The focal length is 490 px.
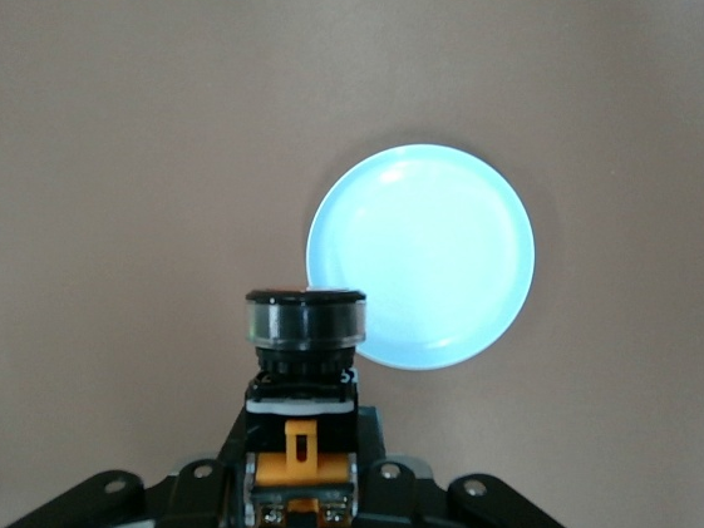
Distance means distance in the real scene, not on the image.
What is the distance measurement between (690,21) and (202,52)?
0.390 metres

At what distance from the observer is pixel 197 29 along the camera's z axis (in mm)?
394

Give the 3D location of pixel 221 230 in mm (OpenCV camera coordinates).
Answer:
(-113, -29, 418)

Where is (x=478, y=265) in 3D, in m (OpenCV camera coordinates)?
(0.107, 0.001, 0.415)

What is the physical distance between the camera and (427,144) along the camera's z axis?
1.332 ft

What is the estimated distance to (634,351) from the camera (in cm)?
42.9

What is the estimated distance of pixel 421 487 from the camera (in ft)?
0.385

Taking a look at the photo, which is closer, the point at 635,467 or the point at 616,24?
the point at 616,24

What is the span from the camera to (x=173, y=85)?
40.1cm

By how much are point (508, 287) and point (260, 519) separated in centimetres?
32.8

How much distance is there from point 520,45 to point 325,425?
371 millimetres

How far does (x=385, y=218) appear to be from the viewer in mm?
411

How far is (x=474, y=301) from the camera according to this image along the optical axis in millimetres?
420

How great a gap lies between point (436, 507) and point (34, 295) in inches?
17.40

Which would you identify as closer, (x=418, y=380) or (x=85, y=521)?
(x=85, y=521)

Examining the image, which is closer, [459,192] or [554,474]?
[459,192]

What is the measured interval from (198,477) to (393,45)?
368 millimetres

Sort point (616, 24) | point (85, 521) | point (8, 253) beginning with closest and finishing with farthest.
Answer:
point (85, 521), point (616, 24), point (8, 253)

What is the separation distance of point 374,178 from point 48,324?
32.2cm

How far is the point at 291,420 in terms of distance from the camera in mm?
128

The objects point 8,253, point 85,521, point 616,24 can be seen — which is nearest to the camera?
point 85,521

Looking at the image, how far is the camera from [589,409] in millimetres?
437

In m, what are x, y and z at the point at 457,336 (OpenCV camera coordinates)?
(0.091, 0.063, 0.422)
